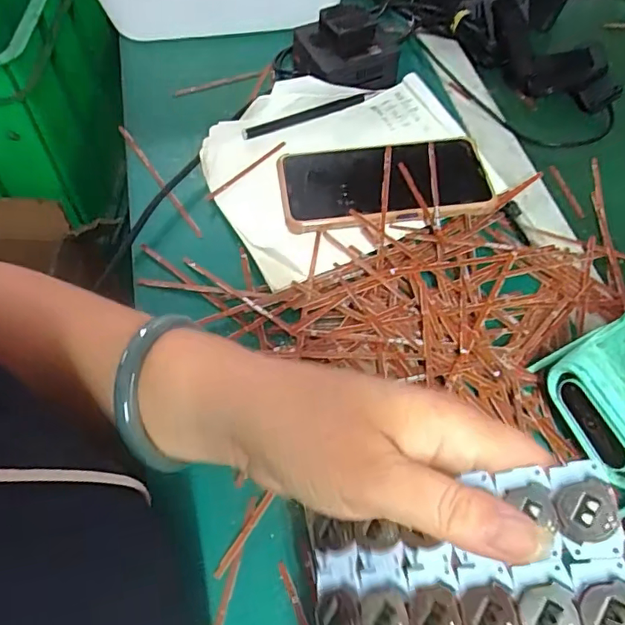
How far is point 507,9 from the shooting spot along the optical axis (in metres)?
0.524

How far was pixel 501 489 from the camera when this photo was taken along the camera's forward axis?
0.613 feet

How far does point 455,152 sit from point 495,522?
33.3cm

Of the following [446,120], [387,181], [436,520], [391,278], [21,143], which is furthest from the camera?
[21,143]

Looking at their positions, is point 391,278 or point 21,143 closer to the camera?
point 391,278

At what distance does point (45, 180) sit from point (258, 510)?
601mm

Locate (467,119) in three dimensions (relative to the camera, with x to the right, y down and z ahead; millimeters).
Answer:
(142, -177, 489)

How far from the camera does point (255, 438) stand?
200mm

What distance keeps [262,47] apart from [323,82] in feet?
0.510

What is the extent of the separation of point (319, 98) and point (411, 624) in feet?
1.338

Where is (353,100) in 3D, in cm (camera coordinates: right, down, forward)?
(3.6, -18.9, 47.6)

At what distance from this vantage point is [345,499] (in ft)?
0.599

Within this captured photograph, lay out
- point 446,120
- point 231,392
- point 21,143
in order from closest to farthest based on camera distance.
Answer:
point 231,392, point 446,120, point 21,143

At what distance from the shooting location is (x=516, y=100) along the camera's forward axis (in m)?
0.525

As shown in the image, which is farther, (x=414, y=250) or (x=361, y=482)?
(x=414, y=250)

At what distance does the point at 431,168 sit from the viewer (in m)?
0.418

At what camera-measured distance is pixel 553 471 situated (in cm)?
18.2

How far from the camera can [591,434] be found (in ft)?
0.993

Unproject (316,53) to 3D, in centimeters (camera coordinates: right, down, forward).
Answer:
(0.4, -22.4, 46.3)

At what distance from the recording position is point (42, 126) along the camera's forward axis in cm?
66.2

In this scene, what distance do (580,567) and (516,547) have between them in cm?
2.5

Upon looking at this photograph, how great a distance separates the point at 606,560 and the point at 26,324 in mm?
254

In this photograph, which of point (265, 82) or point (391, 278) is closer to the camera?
point (391, 278)
